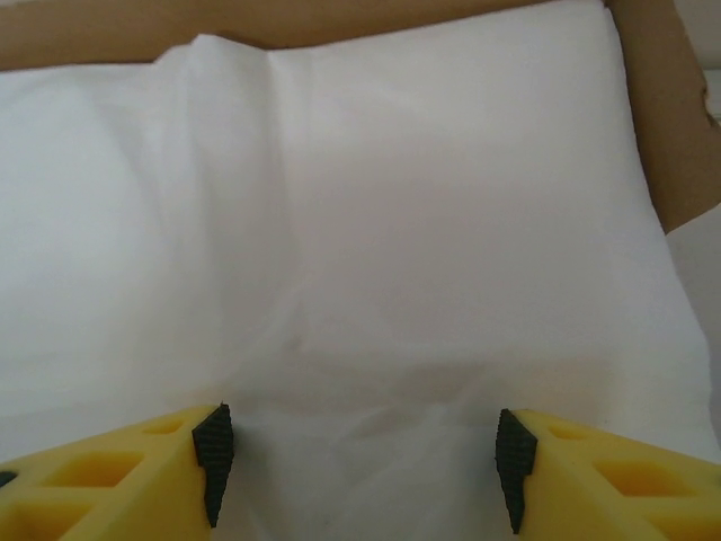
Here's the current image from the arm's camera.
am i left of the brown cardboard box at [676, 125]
yes
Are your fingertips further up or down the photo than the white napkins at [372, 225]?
down
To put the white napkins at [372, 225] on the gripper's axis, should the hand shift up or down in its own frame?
up
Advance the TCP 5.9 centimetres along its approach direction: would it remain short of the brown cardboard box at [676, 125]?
no
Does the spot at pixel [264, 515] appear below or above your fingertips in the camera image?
below
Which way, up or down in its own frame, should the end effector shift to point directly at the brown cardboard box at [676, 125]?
up
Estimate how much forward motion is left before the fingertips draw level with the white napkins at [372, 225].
1 inch
